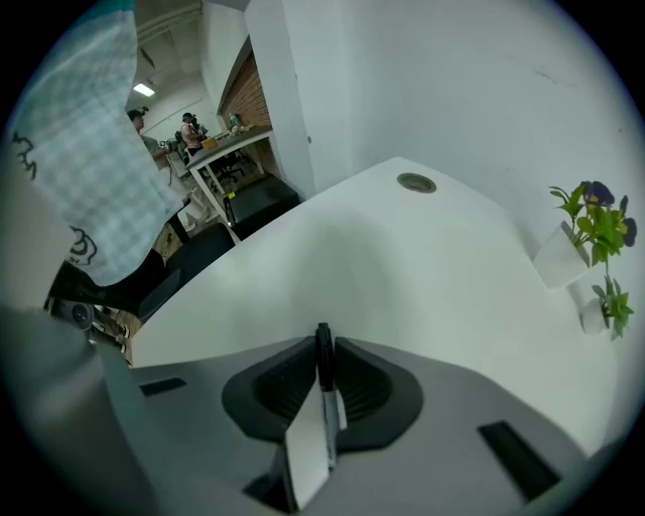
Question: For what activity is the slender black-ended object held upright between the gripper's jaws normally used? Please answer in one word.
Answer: Writing

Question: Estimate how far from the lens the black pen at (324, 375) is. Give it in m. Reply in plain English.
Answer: I'd estimate 0.097 meters.

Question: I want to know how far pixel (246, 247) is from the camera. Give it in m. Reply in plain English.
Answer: Estimated at 0.182 meters.

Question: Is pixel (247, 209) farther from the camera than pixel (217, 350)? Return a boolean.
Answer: true

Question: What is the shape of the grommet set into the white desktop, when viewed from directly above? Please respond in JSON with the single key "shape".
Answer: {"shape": "circle"}

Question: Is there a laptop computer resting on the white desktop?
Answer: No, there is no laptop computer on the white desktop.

